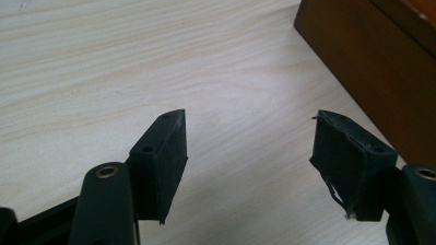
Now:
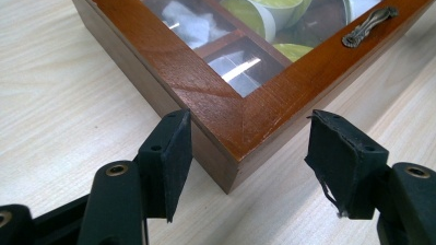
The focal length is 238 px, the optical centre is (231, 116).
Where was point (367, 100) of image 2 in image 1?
out of view
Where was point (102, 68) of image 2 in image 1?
[323, 83]
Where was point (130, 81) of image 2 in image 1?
[362, 107]
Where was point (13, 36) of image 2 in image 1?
[222, 27]
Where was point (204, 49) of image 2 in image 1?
out of view
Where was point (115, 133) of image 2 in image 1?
hidden
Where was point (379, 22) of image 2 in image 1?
out of view
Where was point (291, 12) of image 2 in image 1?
out of view
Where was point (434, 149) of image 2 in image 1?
out of view
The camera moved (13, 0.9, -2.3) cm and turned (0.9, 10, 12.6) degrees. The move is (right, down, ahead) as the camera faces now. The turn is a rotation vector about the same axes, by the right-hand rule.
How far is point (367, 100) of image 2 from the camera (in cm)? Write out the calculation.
In image 1: out of view, so can't triangulate
Depth by eye ≈ 20.0 cm
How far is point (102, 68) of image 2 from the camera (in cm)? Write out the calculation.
In image 1: (323, 83)
Lens distortion: small
Corrected for the turn = (323, 83) rotated by (-0.9, -10, -12.6) degrees = (270, 74)
Parallax in x = 270 - 102 = 168 px
Pixels from centre = 270 - 231 = 39 px
Depth = (focal length * move right - pixels from centre * move ahead) / parallax = (238 * 13 - 39 * (-2.3)) / 168 = (3094 - (-89.7)) / 168 = 3183.7 / 168 = 19.0 cm
